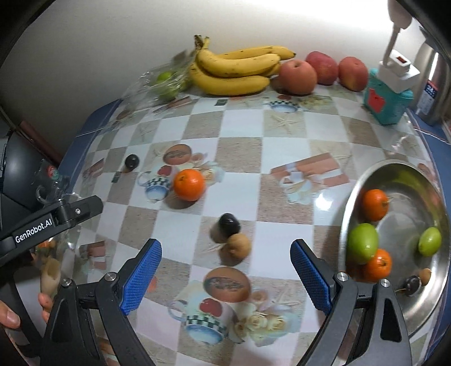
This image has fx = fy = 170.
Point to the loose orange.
column 188, row 184
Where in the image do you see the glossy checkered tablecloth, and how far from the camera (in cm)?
column 239, row 158, 23 centimetres
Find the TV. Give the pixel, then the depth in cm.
Not in this picture.
